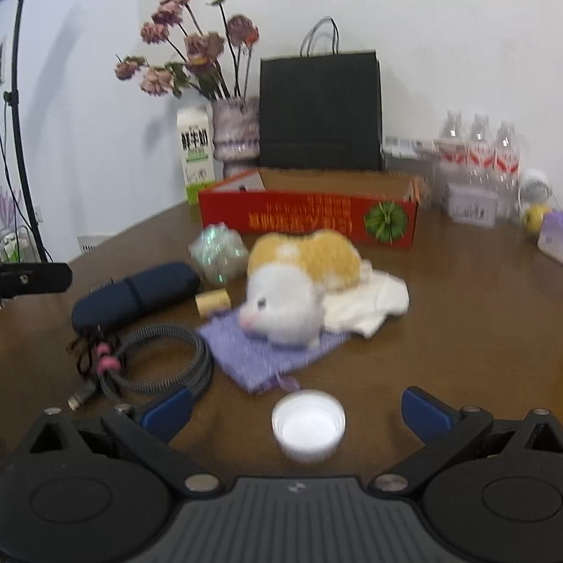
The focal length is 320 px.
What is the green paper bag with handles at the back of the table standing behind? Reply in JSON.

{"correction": "the paper bag with handles is black, not green", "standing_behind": "a red open box"}

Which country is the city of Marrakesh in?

Morocco

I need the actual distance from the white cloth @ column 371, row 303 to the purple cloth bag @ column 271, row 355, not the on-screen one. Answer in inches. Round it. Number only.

4

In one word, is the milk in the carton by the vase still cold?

Unknown

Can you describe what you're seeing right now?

I see a brown table between my gripper's fingers, with a small round white object in front, a plush toy on cloths, a coiled cable and a dark case behind it, and a red box, a black paper bag, a vase of flowers and some bottles at the back.

